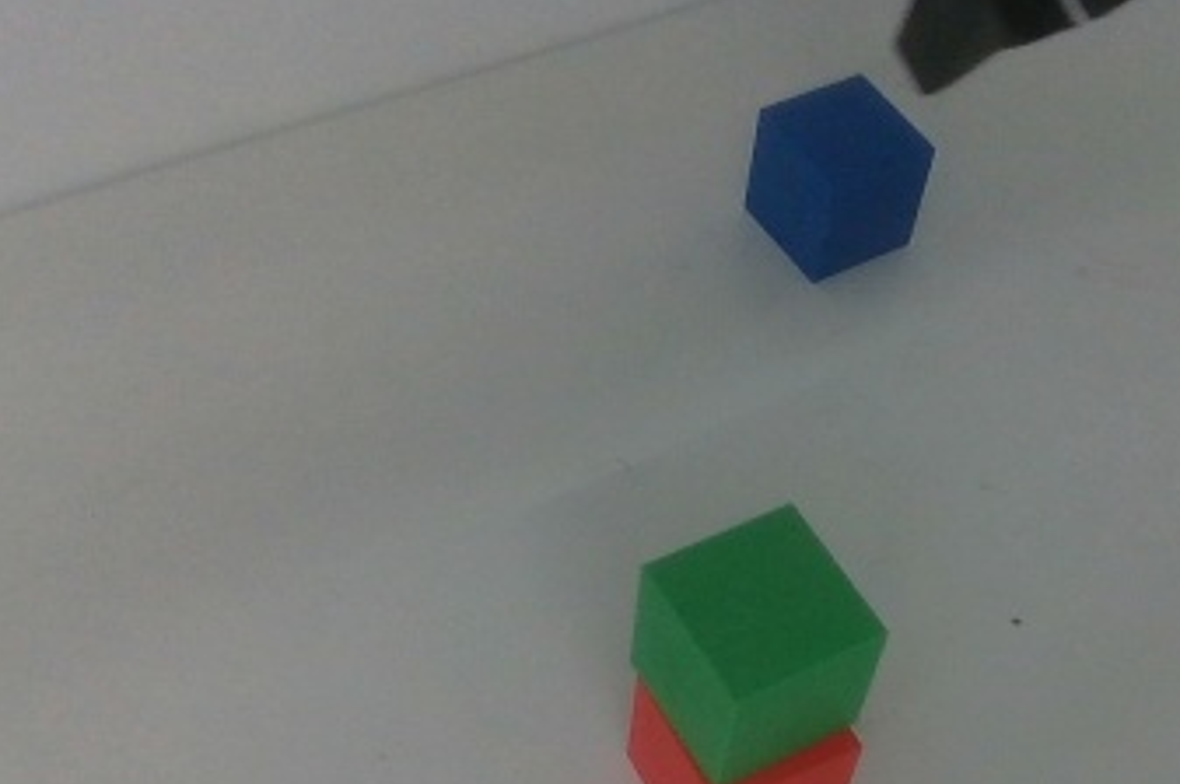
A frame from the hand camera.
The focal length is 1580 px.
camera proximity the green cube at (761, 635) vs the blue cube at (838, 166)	the green cube
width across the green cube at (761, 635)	3 inches
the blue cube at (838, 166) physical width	3 inches
